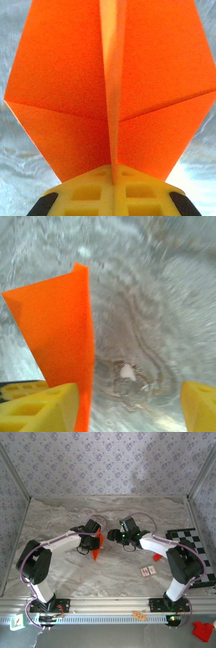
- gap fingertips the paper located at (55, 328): 3.5 in
